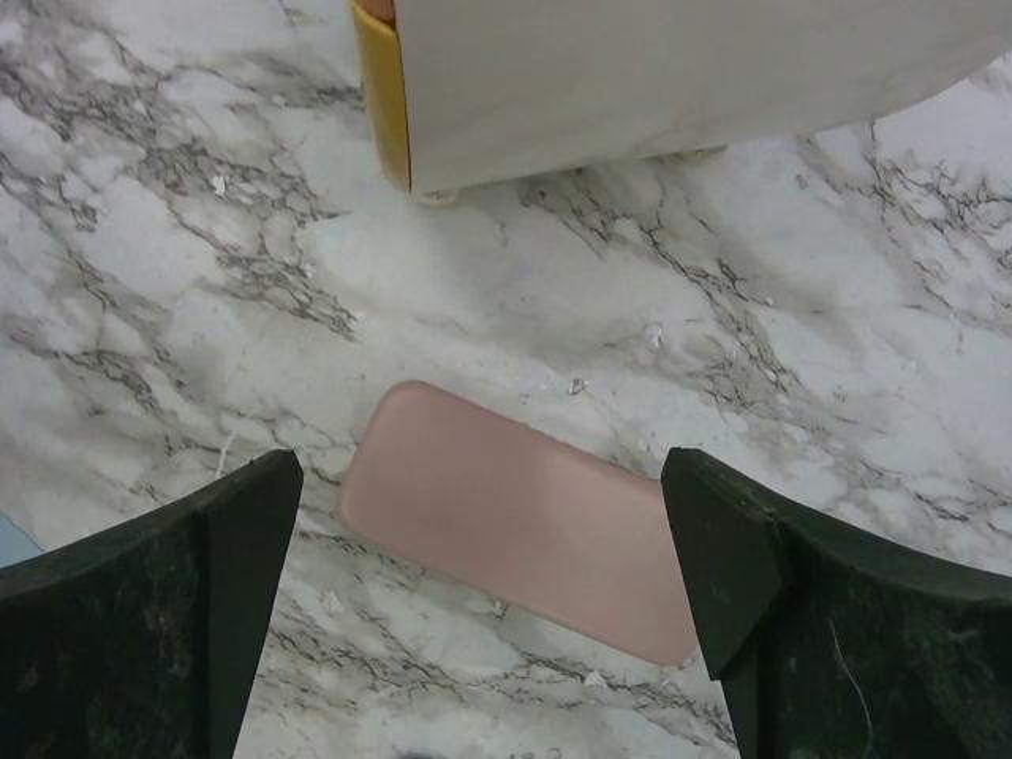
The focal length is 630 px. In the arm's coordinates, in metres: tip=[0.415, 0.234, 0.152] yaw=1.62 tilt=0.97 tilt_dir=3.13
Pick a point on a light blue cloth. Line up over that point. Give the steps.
Light blue cloth: pixel (16, 544)
Going straight down, the gripper lands at: (463, 450)
Offset right in the image ~ -0.188 m
Offset up in the image ~ -0.039 m
Image right, in the arm's axes = (cos(yaw), sin(yaw)) = (cos(1.62), sin(1.62)) = (-0.049, 0.999)
Image up, in the arm's axes = (-sin(yaw), cos(yaw)) = (-0.999, -0.049)
Move = offset right * image right + offset up * image up = -0.188 * (-0.049, 0.999) + (-0.039) * (-0.999, -0.049) = (0.048, -0.186) m
Target = tip + move = (0.415, 0.234) + (0.048, -0.186) = (0.463, 0.048) m
Distance to move = sqrt(0.048**2 + (-0.186)**2) = 0.192 m
Lined up before the move (within 0.02 m)? 0.192 >= 0.02, so no
